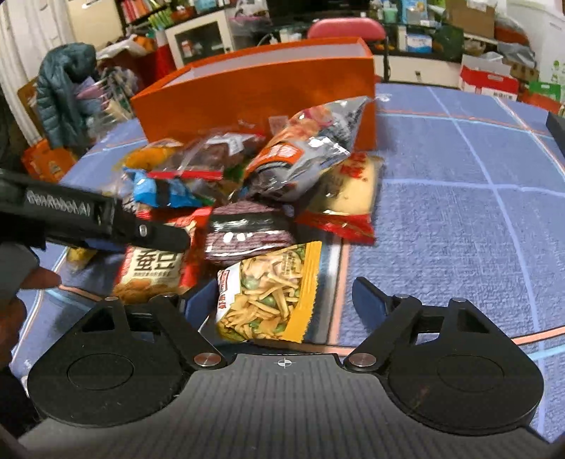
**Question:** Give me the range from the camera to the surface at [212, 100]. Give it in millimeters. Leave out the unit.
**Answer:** 255

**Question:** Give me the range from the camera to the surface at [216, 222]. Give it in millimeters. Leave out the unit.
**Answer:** 179

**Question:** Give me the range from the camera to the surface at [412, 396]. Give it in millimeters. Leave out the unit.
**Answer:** 42

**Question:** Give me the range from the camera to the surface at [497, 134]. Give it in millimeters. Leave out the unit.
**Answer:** 272

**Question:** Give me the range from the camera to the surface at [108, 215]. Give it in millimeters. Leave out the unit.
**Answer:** 104

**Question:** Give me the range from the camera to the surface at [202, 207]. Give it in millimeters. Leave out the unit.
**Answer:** 224

